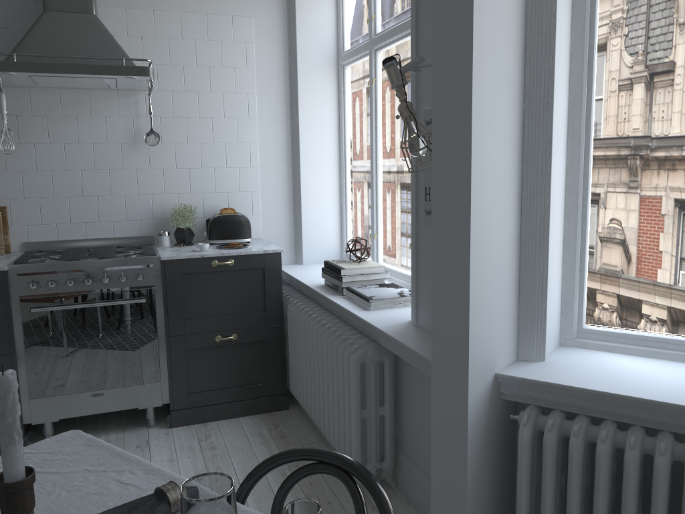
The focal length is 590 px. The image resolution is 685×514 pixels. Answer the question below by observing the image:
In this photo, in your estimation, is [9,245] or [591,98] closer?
[591,98]

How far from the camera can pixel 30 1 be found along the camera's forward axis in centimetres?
354

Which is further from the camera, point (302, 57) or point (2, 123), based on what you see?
point (302, 57)

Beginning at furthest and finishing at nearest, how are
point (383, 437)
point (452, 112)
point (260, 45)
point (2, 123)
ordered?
point (260, 45), point (2, 123), point (383, 437), point (452, 112)

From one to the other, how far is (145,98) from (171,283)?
127 cm

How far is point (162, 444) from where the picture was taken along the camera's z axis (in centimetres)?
333

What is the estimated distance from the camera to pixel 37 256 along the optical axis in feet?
11.3

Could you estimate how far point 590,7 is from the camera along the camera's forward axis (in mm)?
2055

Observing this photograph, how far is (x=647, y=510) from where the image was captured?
6.34 ft

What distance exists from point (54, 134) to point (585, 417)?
3.37 meters

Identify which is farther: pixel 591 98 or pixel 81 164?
pixel 81 164

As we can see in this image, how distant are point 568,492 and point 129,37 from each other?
351 centimetres

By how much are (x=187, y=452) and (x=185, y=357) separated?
21.8 inches

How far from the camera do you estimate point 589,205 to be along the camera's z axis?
2153mm

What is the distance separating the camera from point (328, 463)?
4.18 ft

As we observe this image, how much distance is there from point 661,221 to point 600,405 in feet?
2.26

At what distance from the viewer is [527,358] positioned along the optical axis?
208cm

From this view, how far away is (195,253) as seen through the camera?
3.48 metres

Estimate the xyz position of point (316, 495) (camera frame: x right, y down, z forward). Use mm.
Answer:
(-124, 1117, 2777)

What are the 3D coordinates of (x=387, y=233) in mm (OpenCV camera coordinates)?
(278, -146, 3655)

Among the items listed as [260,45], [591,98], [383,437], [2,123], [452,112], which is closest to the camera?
[452,112]

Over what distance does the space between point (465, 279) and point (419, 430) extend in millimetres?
1104

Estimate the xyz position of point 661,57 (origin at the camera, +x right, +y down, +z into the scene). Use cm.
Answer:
(106, -66, 198)
